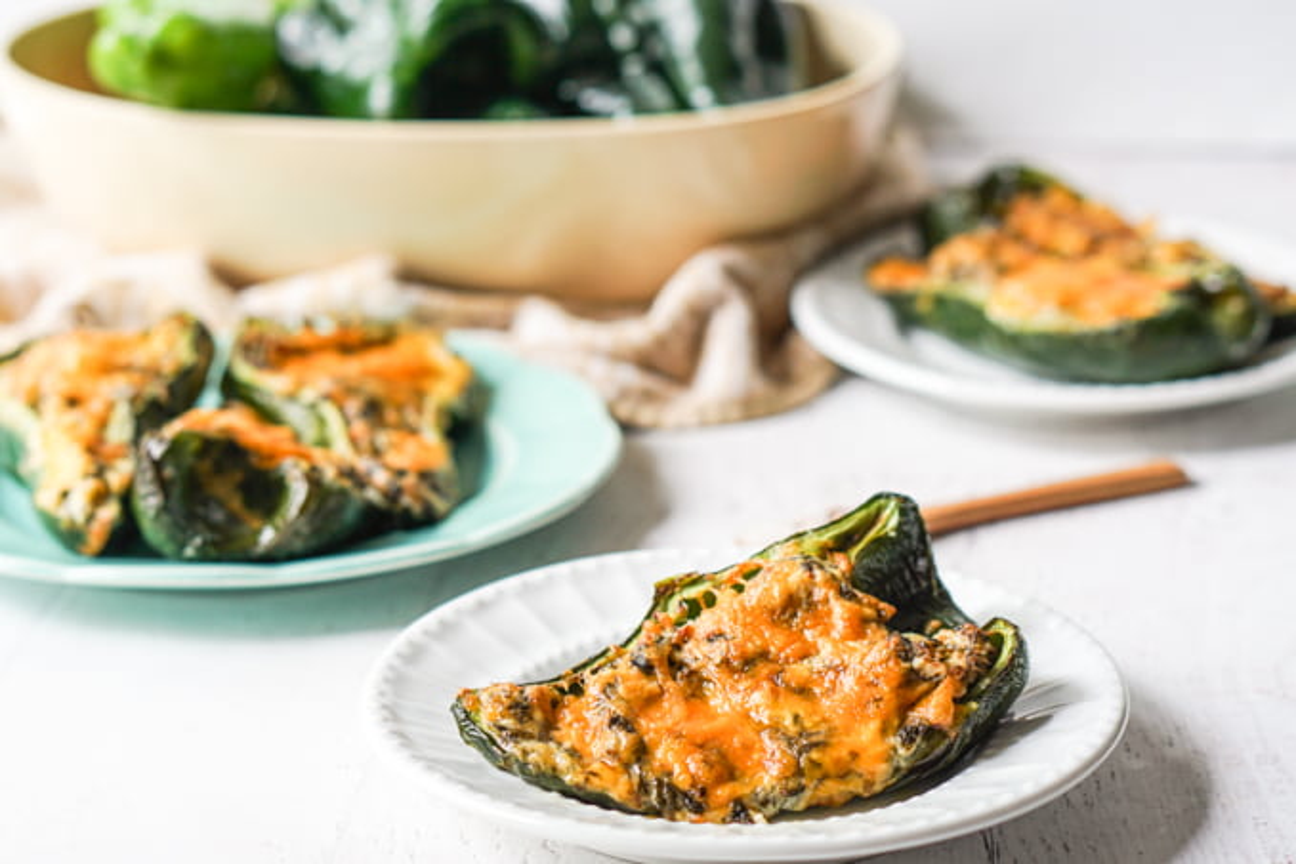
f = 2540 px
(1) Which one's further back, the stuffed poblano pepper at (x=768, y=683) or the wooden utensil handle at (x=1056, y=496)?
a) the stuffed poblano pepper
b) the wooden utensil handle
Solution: b)
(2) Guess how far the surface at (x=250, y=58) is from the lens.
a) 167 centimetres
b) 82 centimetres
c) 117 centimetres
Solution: b)
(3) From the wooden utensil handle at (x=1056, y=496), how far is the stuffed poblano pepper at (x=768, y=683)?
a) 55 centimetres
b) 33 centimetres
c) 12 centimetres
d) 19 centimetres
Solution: d)
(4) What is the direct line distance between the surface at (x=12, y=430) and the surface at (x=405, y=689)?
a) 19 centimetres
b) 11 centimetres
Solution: a)
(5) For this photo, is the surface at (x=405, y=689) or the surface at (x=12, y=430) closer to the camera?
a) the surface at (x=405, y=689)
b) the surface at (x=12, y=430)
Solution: a)
